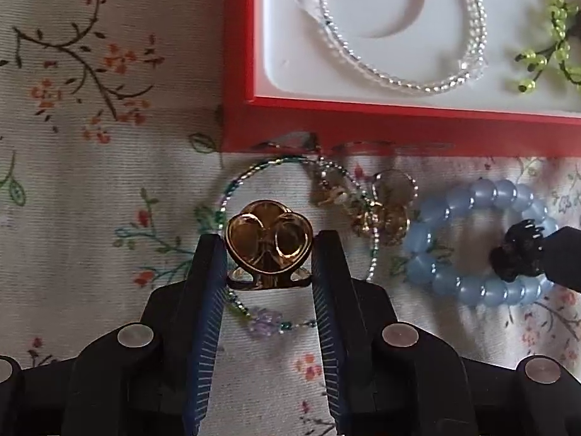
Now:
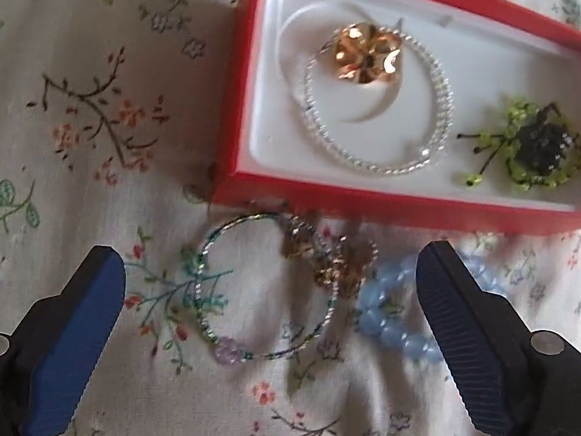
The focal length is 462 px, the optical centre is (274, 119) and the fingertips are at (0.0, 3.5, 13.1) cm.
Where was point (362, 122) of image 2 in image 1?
[388, 36]
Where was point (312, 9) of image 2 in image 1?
out of view
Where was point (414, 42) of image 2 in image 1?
out of view
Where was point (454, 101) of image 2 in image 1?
[485, 9]
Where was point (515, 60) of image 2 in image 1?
out of view
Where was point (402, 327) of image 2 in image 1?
[454, 271]
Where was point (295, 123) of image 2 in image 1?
[314, 43]
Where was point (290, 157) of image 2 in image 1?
[312, 81]
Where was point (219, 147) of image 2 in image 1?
[225, 85]
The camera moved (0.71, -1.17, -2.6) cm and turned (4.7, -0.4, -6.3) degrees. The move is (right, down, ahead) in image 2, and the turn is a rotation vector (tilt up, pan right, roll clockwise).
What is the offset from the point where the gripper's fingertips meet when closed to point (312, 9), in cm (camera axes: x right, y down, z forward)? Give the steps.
In image 1: out of view, so can't triangulate
Estimated depth ≈ 17.9 cm
Right of the camera = (x − centre x) × depth / focal length = (312 − 274) × 17.9 / 462 = 1.5 cm
Down from the camera = (y − centre y) × depth / focal length = (9 − 119) × 17.9 / 462 = -4.3 cm
From the fingertips = (right, down, depth) − fingertips = (1.5, -4.3, 17.9) − (0.0, 3.5, 13.1) = (1.5, -7.8, 4.8) cm
Between the fingers? no
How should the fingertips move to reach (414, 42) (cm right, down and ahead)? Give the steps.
In image 1: out of view, so can't triangulate
Estimated depth ≈ 18.5 cm
Right of the camera ≈ 5.8 cm
Down from the camera ≈ -3.2 cm
From the fingertips = (right, down, depth) − fingertips = (5.8, -3.2, 18.5) − (0.0, 3.5, 13.1) = (5.8, -6.7, 5.4) cm
Between the fingers? no
